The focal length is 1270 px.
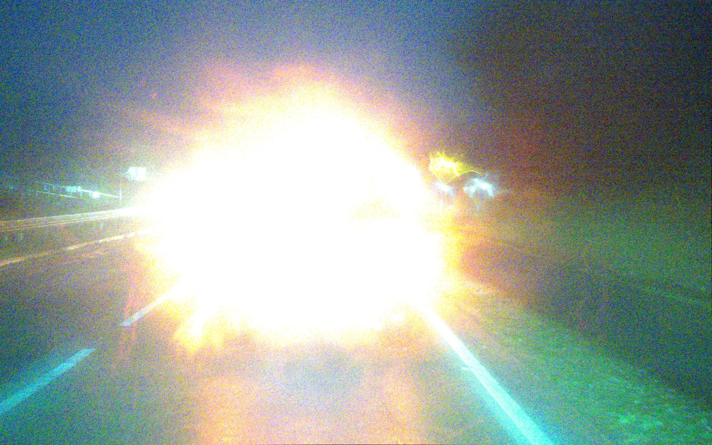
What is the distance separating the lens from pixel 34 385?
9924 millimetres

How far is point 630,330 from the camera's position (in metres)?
13.7

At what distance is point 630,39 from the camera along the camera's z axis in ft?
135

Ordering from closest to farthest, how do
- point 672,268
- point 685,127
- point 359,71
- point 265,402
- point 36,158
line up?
1. point 265,402
2. point 359,71
3. point 672,268
4. point 685,127
5. point 36,158

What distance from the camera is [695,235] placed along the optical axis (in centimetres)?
2647

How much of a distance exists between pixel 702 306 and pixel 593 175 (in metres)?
24.7

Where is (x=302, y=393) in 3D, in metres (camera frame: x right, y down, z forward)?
(-0.44, 1.51, 11.03)

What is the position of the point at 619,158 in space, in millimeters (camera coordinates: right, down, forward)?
(8102, -1806, 38740)

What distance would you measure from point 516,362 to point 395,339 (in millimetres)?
1085

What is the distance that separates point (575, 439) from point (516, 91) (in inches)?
1822

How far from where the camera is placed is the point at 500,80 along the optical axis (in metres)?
53.3

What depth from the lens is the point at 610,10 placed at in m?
40.0

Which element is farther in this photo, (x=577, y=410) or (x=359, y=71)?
(x=359, y=71)

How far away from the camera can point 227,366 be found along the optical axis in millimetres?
11277

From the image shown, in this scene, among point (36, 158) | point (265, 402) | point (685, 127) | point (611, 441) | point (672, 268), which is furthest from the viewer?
point (36, 158)

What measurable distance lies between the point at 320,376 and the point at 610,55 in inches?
1251

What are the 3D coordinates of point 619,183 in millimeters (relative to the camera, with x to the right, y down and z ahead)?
(7595, -995, 36350)

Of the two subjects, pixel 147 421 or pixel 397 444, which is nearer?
pixel 397 444

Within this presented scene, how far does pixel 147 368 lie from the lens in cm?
1101

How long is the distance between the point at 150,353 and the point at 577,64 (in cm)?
3117

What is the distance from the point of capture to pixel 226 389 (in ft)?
33.7

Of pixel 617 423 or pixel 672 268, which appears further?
pixel 672 268

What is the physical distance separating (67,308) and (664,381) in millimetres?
9340
